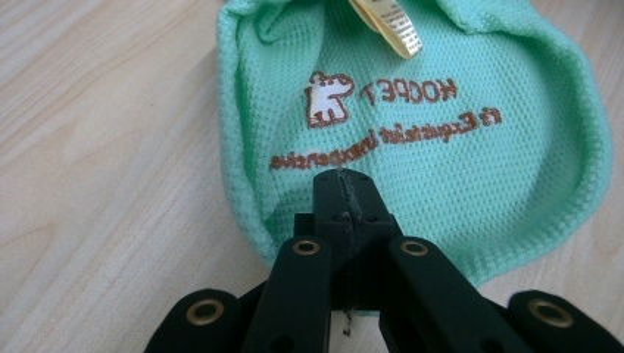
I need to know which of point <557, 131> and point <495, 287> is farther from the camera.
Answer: Point <557, 131>.
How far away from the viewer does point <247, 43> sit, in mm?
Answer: 110 mm.
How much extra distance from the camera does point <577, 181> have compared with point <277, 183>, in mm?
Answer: 24 mm.
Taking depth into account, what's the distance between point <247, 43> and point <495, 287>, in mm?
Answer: 112 mm.
